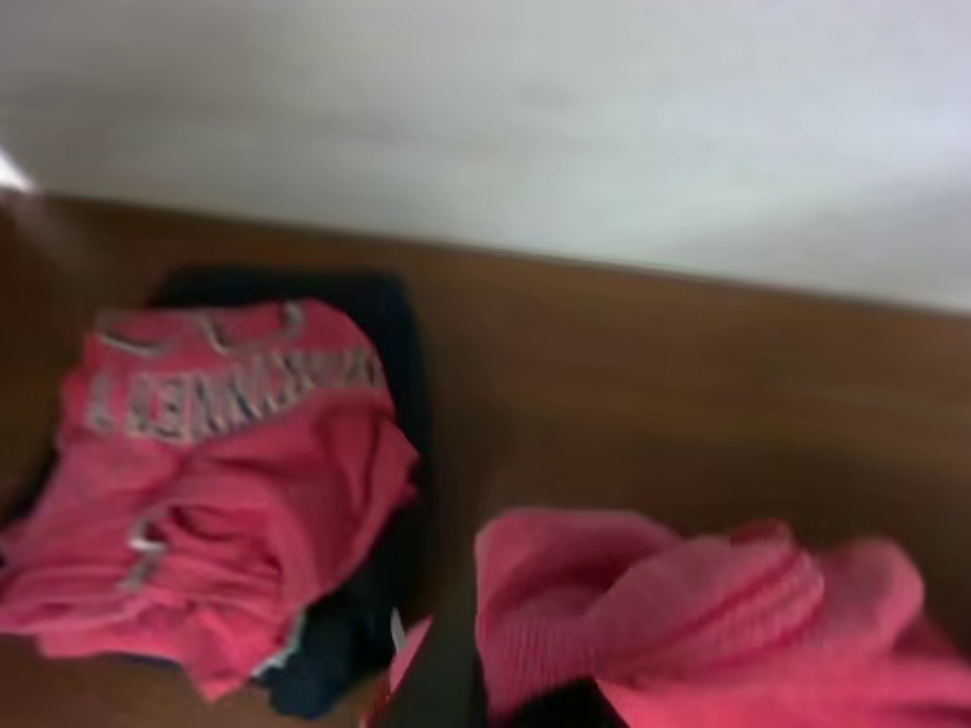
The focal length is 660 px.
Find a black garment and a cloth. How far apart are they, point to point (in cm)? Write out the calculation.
Black garment: at (344, 654), depth ≈ 38.3 cm
Cloth: at (223, 496), depth ≈ 38.5 cm
Offset in the image plane ≈ 11.7 cm
Depth offset = 38.5 − 38.3 = 0.2 cm
Total distance = √(offset in the image plane² + depth offset²) = √(11.7² + 0.2²) = 11.7 cm
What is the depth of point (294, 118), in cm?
50.1
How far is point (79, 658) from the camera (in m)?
0.44
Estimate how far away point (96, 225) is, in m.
0.62
